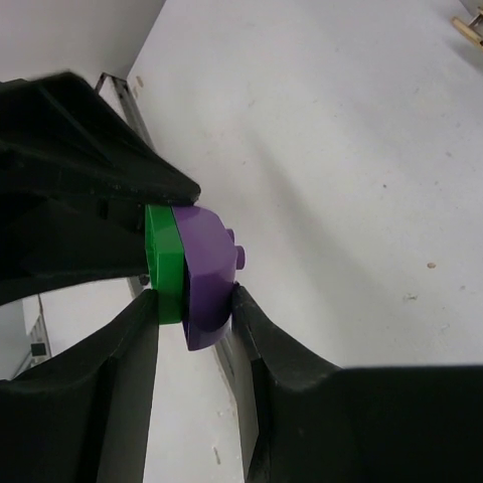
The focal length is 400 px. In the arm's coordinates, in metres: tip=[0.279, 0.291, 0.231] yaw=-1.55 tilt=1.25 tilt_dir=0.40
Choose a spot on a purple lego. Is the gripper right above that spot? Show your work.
Purple lego: pixel (213, 257)
Where the gripper would land: (196, 295)
Offset right in the image ≈ 0.016 m
Offset up in the image ≈ 0.012 m
Image right, in the arm's axes = (cos(yaw), sin(yaw)) = (cos(-1.55), sin(-1.55)) = (0.021, -1.000)
Image up, in the arm's axes = (-sin(yaw), cos(yaw)) = (1.000, 0.021)
Move = offset right × image right + offset up × image up = 0.016 × (0.021, -1.000) + 0.012 × (1.000, 0.021) = (0.012, -0.016) m
New position = tip + move = (0.279, 0.291) + (0.012, -0.016) = (0.291, 0.275) m
Distance to move = √(0.012² + (-0.016)²) = 0.02000 m
Lined up (within 0.02 m)? 0.02000 ≥ 0.02, so no
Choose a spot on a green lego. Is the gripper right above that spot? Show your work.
Green lego: pixel (164, 249)
Where the gripper would land: (196, 295)
Offset right in the image ≈ 0.004 m
Offset up in the image ≈ 0.015 m
Image right, in the arm's axes = (cos(yaw), sin(yaw)) = (cos(-1.55), sin(-1.55)) = (0.021, -1.000)
Image up, in the arm's axes = (-sin(yaw), cos(yaw)) = (1.000, 0.021)
Move = offset right × image right + offset up × image up = 0.004 × (0.021, -1.000) + 0.015 × (1.000, 0.021) = (0.015, -0.004) m
New position = tip + move = (0.279, 0.291) + (0.015, -0.004) = (0.294, 0.287) m
Distance to move = √(0.015² + (-0.004)²) = 0.016 m
Lined up (within 0.02 m)? 0.016 < 0.02, so yes
